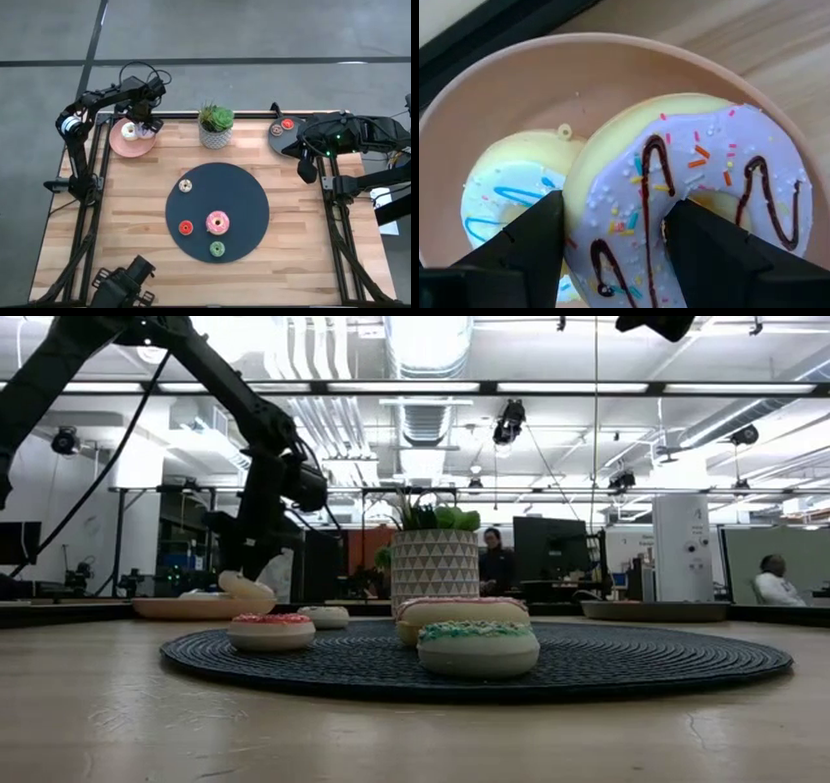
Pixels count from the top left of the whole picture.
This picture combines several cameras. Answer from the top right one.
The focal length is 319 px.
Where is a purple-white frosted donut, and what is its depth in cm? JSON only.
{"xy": [734, 168], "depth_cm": 9.0}
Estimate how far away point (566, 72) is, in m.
0.128
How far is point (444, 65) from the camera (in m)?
0.139
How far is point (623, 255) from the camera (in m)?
0.090
